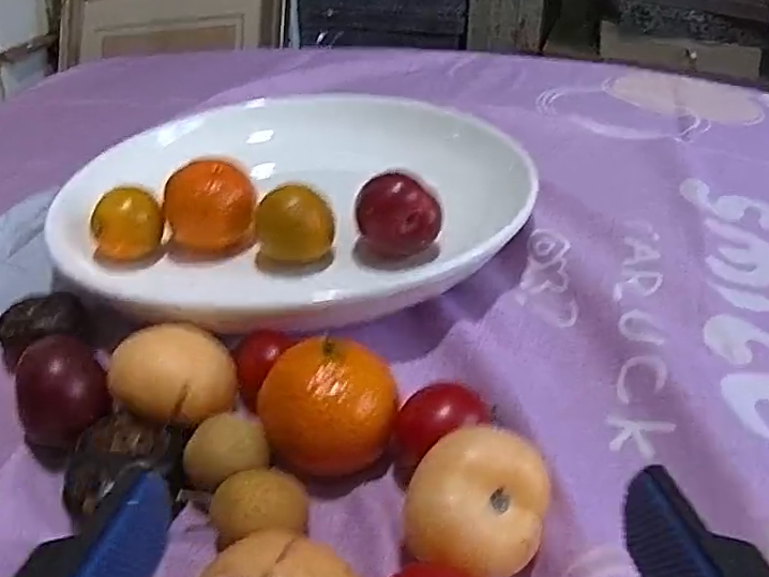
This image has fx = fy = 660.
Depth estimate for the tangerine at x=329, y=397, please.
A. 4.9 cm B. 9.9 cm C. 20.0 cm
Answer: C. 20.0 cm
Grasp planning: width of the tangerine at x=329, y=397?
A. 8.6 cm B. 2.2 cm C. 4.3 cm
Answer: C. 4.3 cm
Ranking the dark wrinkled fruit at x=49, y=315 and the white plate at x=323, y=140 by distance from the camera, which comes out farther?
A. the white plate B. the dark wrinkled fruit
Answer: A. the white plate
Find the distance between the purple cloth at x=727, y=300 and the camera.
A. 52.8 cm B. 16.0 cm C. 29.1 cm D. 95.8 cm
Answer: C. 29.1 cm
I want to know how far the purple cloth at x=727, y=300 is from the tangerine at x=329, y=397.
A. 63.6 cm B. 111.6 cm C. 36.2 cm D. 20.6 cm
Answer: D. 20.6 cm
